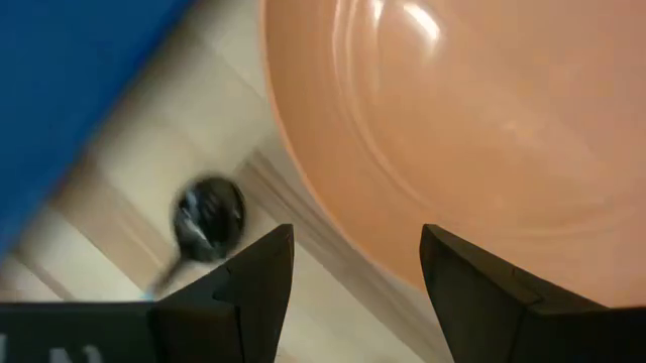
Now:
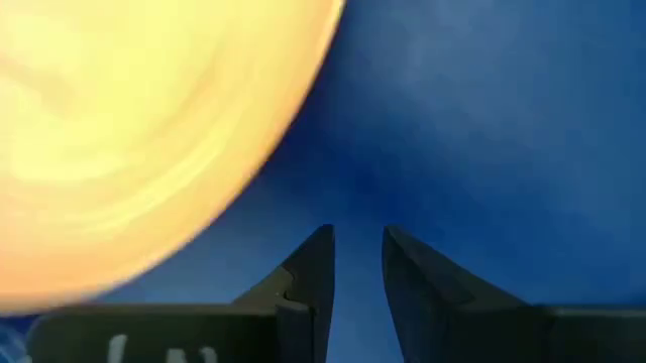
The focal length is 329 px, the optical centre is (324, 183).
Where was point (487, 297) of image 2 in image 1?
on the gripper
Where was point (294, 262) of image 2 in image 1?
on the gripper
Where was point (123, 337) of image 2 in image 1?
on the gripper
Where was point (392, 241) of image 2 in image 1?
on the gripper
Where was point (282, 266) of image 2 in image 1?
on the gripper
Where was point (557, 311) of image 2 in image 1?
on the gripper
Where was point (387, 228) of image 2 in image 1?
on the gripper
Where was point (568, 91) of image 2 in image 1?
out of view
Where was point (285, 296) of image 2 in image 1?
on the gripper
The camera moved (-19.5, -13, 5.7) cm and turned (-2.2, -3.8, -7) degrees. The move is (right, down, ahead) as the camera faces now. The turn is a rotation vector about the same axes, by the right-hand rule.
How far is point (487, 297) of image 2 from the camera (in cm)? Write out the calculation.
Same point in image 1: it moves with the camera, so can't triangulate
Depth ≈ 6.0 cm
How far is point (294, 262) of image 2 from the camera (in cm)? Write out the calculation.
Same point in image 1: it moves with the camera, so can't triangulate
Depth ≈ 7.6 cm
